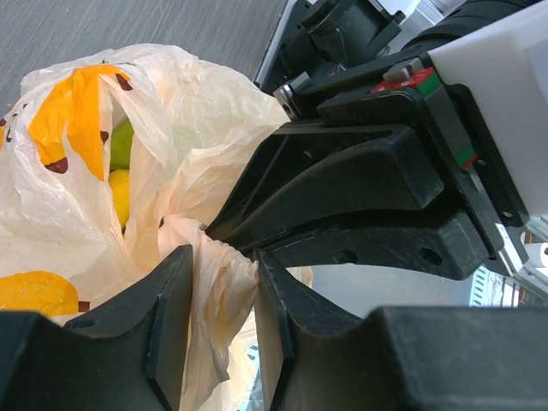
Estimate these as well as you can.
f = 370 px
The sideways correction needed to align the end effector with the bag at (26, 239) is 76 millimeters to the left.
